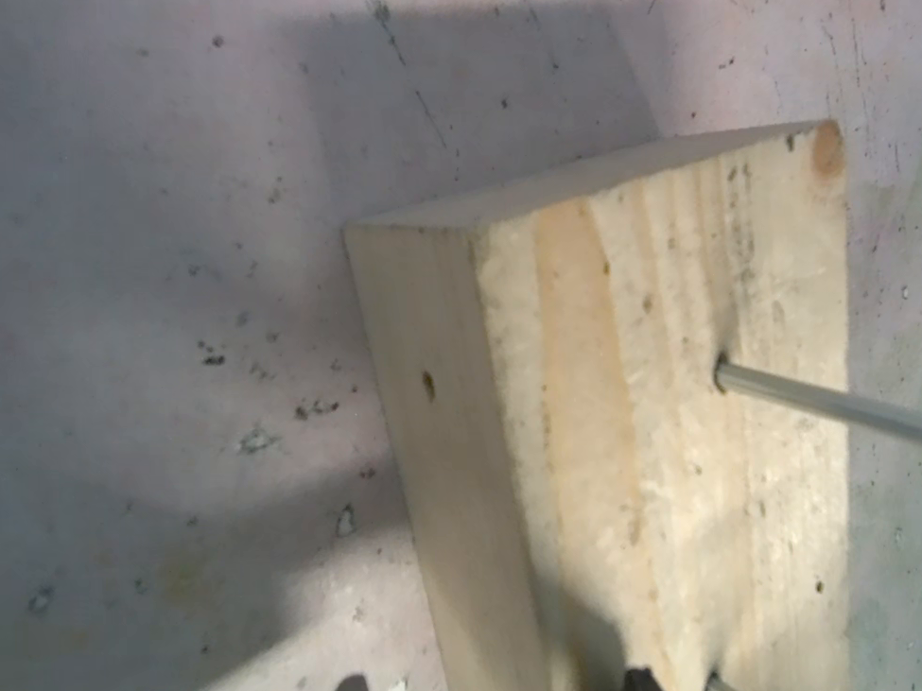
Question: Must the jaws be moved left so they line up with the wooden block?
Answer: No

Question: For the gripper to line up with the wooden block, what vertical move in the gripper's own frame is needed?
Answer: Up 1.0 in

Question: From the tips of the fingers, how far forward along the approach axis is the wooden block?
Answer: Roughly 0.3 in

